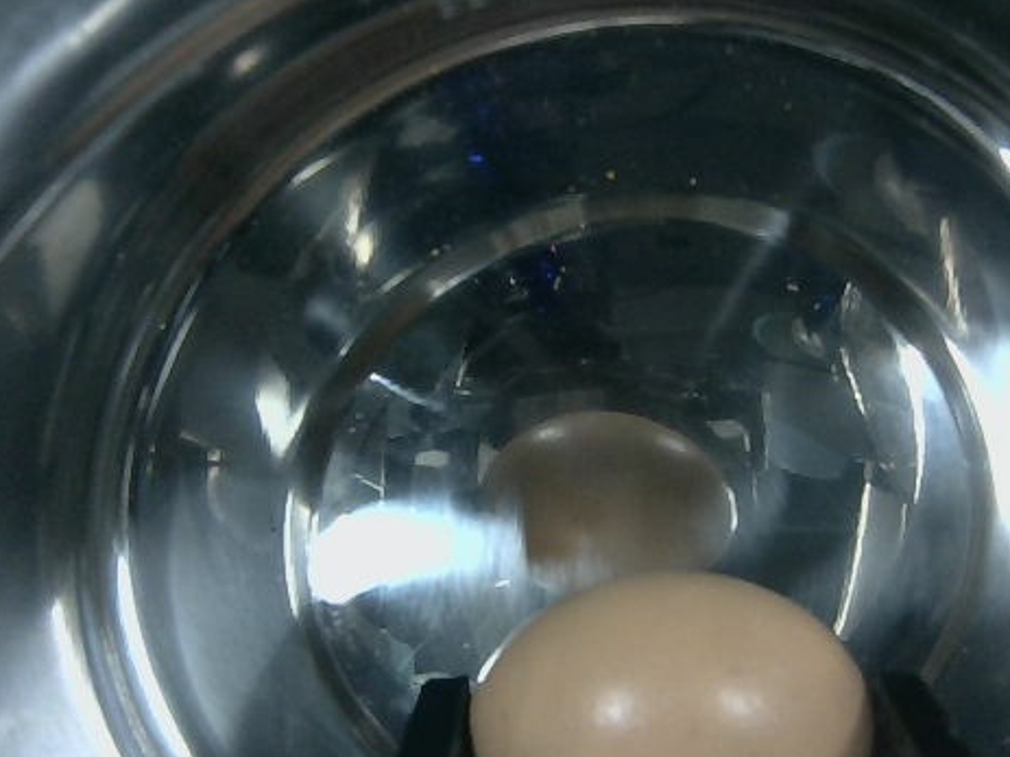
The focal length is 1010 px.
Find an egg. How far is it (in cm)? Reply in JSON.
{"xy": [672, 729], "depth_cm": 12.9}
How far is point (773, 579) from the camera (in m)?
0.203
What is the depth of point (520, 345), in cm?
19.0
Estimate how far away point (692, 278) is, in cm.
18.5
